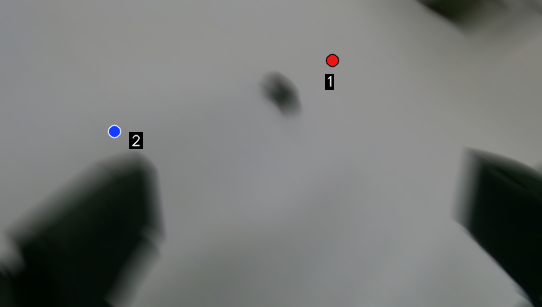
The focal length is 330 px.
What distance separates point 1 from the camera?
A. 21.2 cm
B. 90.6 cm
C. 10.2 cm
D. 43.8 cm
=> A
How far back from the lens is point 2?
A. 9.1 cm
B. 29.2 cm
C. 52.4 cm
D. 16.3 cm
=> D
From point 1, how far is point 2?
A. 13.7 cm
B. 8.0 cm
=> A
